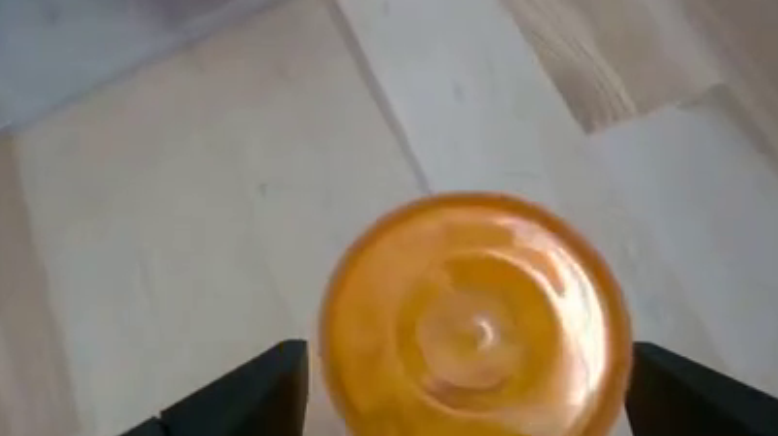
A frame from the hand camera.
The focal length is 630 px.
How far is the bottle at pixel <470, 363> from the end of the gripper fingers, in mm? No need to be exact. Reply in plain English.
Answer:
Around 16 mm to the bottle at pixel <470, 363>.
